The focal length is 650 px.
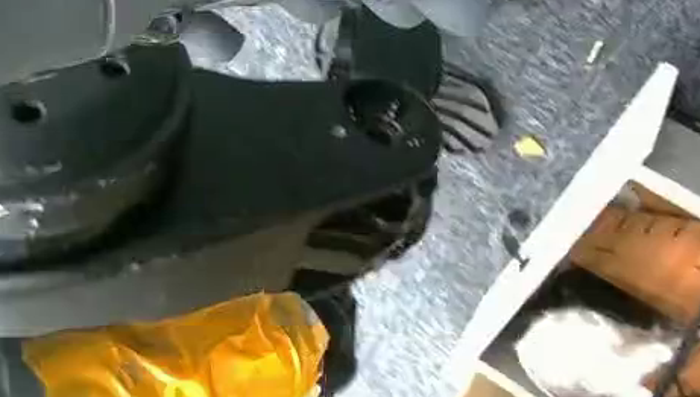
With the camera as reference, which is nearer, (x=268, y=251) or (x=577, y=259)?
(x=268, y=251)

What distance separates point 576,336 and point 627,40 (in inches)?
12.69

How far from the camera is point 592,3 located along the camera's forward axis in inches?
25.05

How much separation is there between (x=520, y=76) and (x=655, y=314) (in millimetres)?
303

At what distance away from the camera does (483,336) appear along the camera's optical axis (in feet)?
2.48

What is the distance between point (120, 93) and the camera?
0.693 feet

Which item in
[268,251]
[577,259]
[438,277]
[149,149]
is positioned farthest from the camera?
[438,277]

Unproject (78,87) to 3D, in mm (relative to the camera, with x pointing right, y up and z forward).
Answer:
(-87, 35, 203)

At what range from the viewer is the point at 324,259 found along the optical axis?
0.31 meters

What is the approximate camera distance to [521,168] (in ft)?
2.57

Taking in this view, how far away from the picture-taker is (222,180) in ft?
0.86

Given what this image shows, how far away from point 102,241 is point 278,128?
0.10 m

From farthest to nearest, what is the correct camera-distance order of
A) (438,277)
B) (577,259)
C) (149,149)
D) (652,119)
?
(438,277) > (577,259) > (652,119) > (149,149)

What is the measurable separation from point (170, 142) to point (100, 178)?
0.03 metres

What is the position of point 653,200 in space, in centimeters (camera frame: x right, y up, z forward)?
(31.6, -0.1, 69.1)

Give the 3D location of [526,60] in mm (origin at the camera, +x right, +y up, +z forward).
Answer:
(189, 149, 705)

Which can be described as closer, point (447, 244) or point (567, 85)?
point (567, 85)

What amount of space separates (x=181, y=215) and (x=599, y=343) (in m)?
0.60

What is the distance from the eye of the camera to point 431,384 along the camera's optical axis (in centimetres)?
113.1

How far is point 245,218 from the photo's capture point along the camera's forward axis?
0.842ft

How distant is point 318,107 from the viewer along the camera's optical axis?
316 millimetres

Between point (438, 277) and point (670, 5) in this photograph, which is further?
point (438, 277)

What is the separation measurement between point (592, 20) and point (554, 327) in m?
0.34
